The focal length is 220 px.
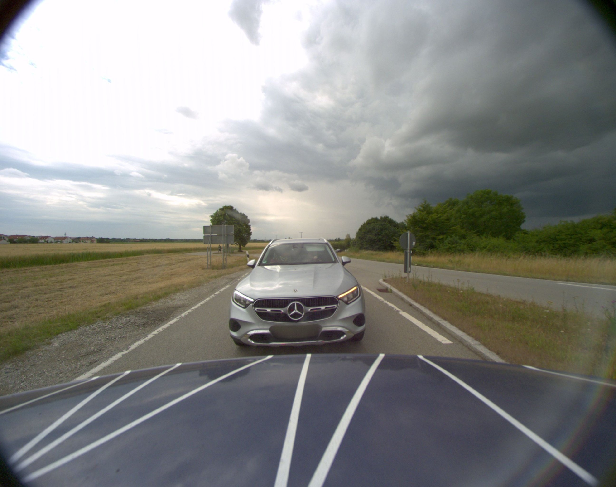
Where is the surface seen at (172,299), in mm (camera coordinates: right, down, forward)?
(-4203, 1626, 6653)

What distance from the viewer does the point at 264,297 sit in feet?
9.00

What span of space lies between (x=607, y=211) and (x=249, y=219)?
4757cm

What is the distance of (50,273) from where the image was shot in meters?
13.3

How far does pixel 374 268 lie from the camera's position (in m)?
13.9

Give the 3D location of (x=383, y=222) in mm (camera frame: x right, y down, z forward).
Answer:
(14323, -4444, 41452)

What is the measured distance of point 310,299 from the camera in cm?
264

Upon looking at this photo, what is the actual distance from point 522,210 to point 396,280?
26585 mm

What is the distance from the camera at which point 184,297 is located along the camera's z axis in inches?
275

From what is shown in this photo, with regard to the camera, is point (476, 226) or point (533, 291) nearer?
point (533, 291)

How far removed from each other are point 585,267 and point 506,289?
7361mm

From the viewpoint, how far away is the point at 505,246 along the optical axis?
20327mm

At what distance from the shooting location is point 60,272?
13566 millimetres

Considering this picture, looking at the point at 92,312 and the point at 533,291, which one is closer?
the point at 92,312

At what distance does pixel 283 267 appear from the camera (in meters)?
4.67

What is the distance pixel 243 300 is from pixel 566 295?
31.3 feet

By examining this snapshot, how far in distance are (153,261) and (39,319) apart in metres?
16.7

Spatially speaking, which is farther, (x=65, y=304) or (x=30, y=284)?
(x=30, y=284)

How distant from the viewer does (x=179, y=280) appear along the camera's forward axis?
1073 cm

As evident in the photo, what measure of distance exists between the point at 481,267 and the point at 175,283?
17.5m

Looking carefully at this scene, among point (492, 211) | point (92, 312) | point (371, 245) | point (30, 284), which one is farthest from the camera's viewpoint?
point (371, 245)

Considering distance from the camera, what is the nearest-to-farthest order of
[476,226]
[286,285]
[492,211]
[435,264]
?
[286,285], [435,264], [492,211], [476,226]

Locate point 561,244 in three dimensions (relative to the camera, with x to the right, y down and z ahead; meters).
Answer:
(19.74, -0.08, 16.89)
